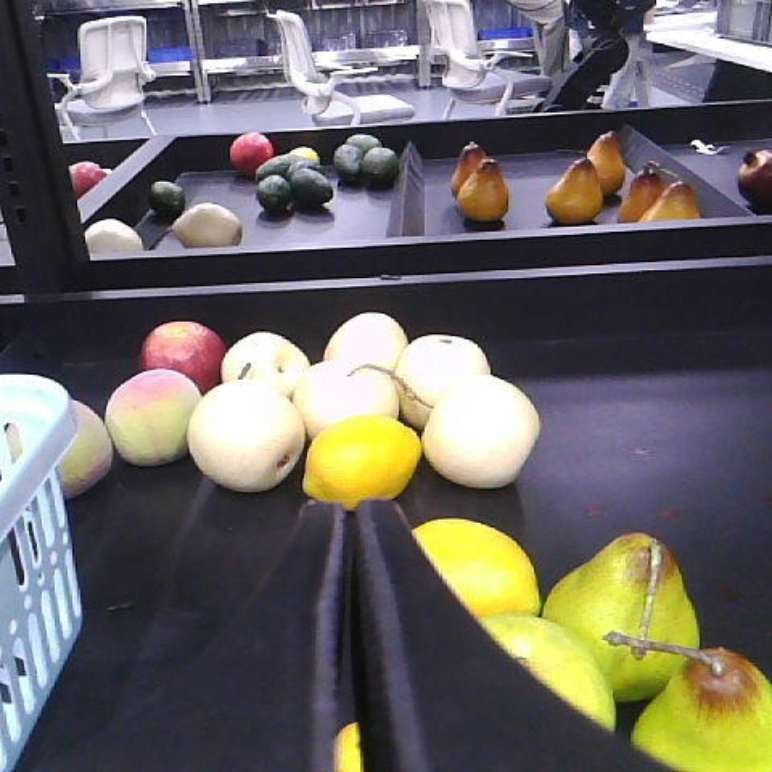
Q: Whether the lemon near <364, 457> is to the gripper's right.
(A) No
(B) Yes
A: (B) Yes
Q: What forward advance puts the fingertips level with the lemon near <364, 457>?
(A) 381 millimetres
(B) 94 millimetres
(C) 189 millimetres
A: (A) 381 millimetres
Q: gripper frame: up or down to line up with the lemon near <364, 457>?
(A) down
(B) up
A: (A) down
